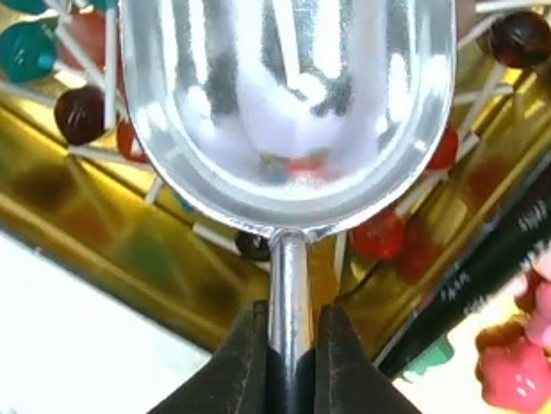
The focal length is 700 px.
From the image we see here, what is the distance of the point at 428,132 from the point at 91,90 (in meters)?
0.09

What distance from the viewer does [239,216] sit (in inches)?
4.76

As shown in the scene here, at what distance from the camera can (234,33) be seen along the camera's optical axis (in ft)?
0.39

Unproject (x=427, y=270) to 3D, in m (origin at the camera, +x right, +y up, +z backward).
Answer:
(0.034, -0.014, -0.155)

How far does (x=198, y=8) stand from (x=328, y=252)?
3.40 inches

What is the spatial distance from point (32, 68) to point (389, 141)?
97 millimetres

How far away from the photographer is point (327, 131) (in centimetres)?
11.8

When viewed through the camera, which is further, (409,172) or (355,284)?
(355,284)

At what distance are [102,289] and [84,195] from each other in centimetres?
3.7

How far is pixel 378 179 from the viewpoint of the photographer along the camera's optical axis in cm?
12.0

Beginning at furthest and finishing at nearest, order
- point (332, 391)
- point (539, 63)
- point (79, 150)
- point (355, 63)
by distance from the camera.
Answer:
1. point (79, 150)
2. point (539, 63)
3. point (355, 63)
4. point (332, 391)

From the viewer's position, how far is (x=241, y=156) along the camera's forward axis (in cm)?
12.0

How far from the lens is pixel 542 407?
0.21m

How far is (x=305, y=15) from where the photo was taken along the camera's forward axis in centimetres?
11.6

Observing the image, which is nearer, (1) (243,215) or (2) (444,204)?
(1) (243,215)

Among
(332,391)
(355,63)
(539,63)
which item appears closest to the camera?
(332,391)

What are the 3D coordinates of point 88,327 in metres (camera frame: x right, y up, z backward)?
(-0.056, -0.036, -0.215)

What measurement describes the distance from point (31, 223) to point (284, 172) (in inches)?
2.50

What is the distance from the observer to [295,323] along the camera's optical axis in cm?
11.7

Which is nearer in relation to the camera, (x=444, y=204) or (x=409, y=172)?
(x=409, y=172)

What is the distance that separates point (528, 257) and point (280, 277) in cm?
5.3

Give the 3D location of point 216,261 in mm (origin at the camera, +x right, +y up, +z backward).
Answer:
(-15, -15, -189)

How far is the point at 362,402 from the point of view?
0.09 m
